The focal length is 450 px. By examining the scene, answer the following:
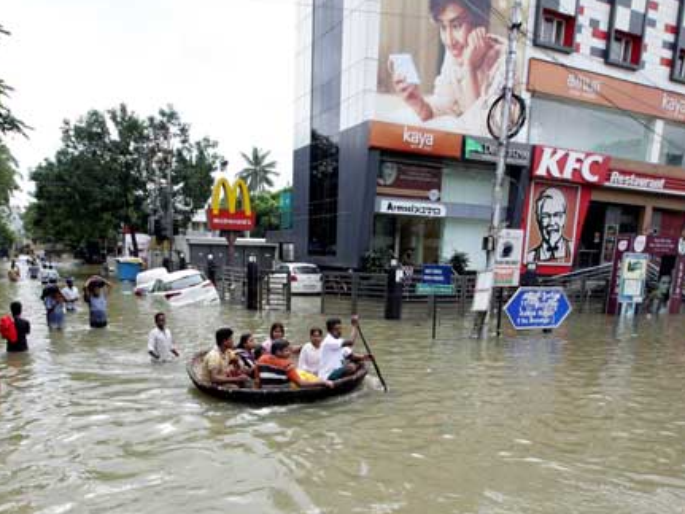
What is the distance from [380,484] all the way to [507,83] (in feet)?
34.4

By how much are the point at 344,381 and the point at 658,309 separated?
17.6 m

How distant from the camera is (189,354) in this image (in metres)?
10.5

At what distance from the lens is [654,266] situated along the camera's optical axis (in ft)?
63.1

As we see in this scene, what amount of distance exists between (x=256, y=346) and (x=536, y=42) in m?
20.4

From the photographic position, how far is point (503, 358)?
10.3m

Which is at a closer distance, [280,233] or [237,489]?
[237,489]

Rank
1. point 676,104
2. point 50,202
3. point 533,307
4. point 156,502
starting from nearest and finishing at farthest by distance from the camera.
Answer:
point 156,502 → point 533,307 → point 676,104 → point 50,202

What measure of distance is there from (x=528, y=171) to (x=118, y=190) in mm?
28383

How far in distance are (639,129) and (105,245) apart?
51128mm

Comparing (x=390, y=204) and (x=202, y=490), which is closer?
(x=202, y=490)

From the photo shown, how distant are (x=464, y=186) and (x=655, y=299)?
9.33 metres

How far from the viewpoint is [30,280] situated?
1172 inches

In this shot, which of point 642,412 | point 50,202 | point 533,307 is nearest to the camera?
point 642,412

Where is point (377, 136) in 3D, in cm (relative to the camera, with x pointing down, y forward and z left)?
(-505, 1885, -148)

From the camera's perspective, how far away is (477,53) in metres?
20.3

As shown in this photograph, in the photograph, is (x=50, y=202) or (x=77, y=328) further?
(x=50, y=202)

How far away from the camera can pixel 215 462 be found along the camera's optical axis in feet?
17.1

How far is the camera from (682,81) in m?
24.1

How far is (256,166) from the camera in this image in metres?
67.2

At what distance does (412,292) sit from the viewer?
1687 centimetres

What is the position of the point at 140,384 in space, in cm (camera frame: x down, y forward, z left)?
(225, 797, 356)

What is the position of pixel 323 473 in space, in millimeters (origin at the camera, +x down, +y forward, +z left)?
(2434, 5013, 211)
